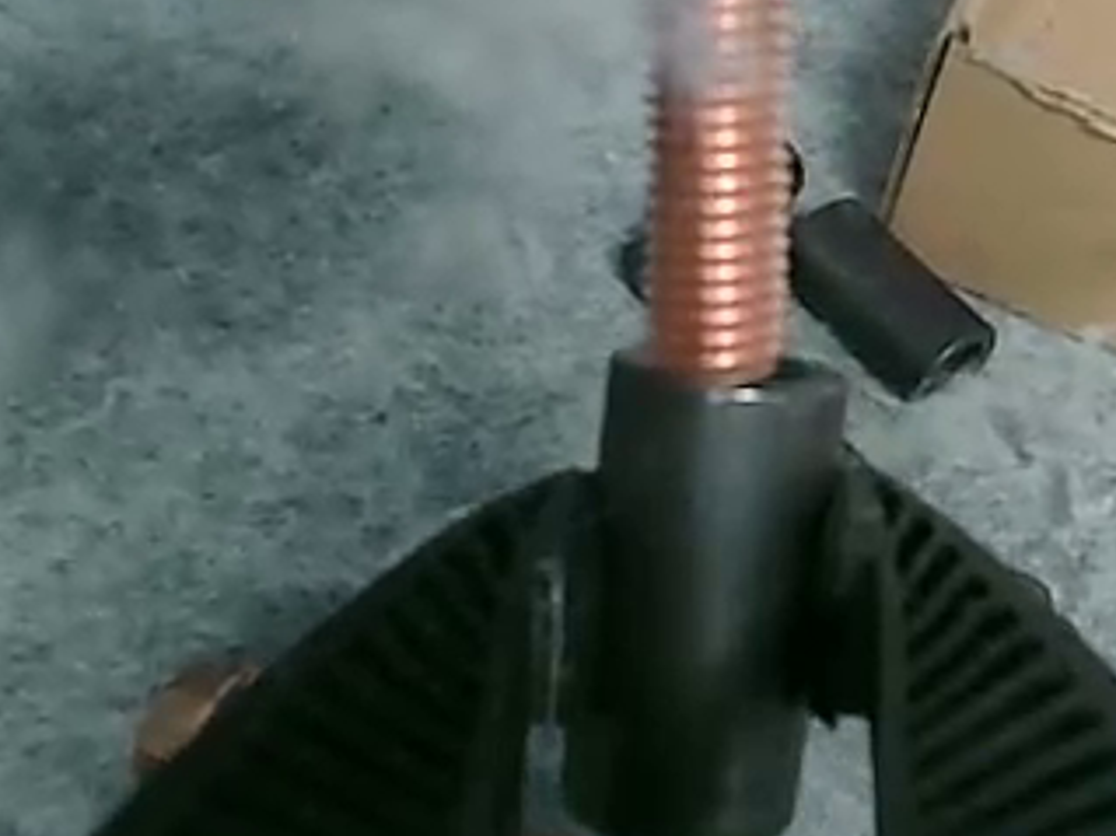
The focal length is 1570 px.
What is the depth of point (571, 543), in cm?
12.1
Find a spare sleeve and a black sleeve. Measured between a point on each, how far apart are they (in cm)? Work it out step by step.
Spare sleeve: pixel (883, 295), depth ≈ 24.9 cm
Black sleeve: pixel (687, 596), depth ≈ 12.2 cm
Offset in the image plane ≈ 2.8 cm
Depth offset = 24.9 − 12.2 = 12.7 cm
Straight-line distance = √(offset in the image plane² + depth offset²) = √(2.8² + 12.7²) = 13.0 cm
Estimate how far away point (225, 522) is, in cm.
21.7
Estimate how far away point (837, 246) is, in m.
0.25
